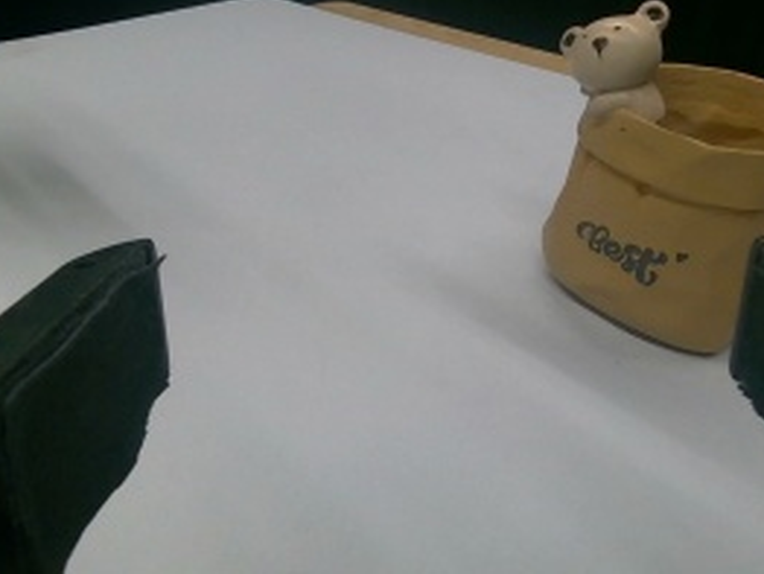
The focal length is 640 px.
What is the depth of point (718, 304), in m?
0.20
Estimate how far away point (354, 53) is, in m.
0.52
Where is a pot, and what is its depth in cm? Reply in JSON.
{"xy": [683, 217], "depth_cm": 19.2}
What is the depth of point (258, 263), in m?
0.27
